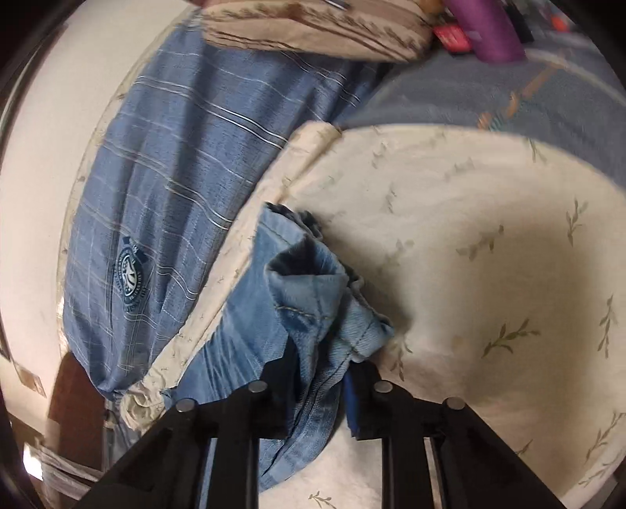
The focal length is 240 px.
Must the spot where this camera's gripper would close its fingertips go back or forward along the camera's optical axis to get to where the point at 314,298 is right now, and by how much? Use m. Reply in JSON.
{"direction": "back", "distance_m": 0.025}

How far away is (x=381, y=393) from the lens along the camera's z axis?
0.07 metres

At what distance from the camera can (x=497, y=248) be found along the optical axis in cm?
8.6

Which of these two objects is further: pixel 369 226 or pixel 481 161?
pixel 369 226

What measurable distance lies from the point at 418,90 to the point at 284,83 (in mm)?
216

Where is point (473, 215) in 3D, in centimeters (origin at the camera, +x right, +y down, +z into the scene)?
(8.0, -3.0, 10.1)

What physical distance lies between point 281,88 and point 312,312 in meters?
0.37

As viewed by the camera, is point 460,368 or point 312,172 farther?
point 312,172

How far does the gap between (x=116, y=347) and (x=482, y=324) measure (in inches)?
29.43

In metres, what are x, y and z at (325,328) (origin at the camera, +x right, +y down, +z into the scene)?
(0.004, 0.023, 0.101)

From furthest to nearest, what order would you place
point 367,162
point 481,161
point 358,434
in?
point 367,162 → point 481,161 → point 358,434

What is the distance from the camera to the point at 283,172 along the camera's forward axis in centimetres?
26.7

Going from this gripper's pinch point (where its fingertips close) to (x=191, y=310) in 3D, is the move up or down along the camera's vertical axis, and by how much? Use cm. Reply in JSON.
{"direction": "down", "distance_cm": 3.4}

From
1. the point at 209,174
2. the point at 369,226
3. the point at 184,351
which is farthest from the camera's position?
the point at 184,351

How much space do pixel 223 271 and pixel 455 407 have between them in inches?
13.52

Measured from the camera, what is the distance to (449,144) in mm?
129

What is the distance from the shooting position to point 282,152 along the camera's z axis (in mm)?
304

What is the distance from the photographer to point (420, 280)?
0.11 metres

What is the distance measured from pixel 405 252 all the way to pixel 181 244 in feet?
1.34

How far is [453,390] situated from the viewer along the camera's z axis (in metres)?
0.08

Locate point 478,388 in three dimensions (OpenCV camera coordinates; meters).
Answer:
(0.065, 0.045, 0.072)

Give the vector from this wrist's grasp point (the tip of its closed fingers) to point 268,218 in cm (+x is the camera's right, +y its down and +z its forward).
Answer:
(-3.6, -7.8, 3.9)

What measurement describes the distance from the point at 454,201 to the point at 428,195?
0.78 inches

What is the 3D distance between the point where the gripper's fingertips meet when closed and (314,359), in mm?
30

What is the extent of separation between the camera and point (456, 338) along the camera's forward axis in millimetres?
88

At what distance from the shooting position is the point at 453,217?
0.364 feet

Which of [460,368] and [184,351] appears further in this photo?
[184,351]
